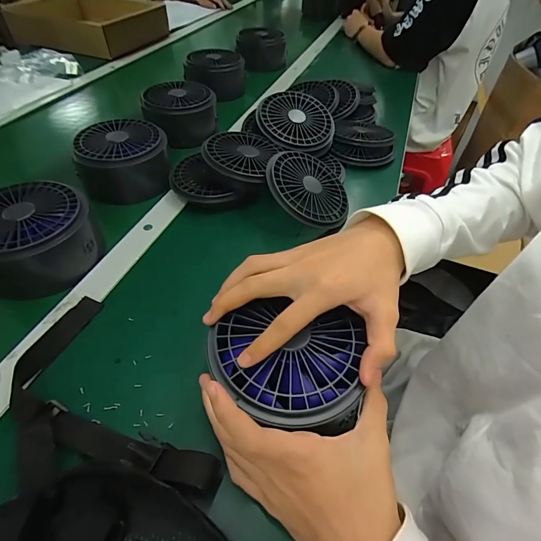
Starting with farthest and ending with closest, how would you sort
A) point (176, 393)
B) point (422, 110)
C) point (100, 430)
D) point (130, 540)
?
point (422, 110)
point (176, 393)
point (100, 430)
point (130, 540)

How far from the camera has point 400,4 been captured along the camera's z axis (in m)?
1.151

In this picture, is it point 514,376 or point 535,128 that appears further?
point 535,128

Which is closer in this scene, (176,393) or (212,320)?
(212,320)

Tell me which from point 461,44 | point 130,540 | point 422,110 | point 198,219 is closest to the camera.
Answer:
point 130,540

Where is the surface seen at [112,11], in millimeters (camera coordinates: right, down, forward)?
(-423, -690, 901)

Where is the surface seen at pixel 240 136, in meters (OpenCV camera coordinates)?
(-0.047, -0.207, 0.522)

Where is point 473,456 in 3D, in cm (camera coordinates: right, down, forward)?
(17.6, 16.1, 29.2)

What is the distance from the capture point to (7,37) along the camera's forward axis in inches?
29.81

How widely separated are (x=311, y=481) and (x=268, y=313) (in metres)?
0.126

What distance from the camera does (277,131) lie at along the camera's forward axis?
539 millimetres

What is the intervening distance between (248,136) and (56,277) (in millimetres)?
336

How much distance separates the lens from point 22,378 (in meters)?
0.291

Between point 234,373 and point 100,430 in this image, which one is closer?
point 234,373

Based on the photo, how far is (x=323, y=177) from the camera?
50.8cm

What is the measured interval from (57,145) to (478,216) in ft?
2.621

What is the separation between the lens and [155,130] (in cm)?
49.7

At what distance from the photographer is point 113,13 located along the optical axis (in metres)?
0.904

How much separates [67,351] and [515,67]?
165.8 cm

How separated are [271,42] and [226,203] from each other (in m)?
0.559

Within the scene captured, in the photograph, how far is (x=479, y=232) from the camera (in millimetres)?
341

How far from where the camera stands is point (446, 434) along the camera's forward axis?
39.5cm

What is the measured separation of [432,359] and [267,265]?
0.283m
